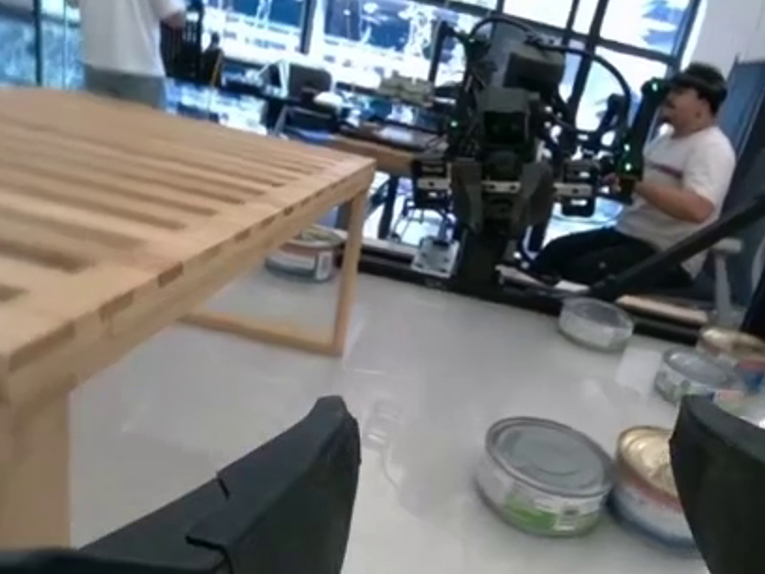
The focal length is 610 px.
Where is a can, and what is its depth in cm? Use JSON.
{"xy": [546, 471], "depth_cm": 34.5}
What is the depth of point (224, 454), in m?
0.32
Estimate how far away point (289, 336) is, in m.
0.44
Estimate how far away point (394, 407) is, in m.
0.39
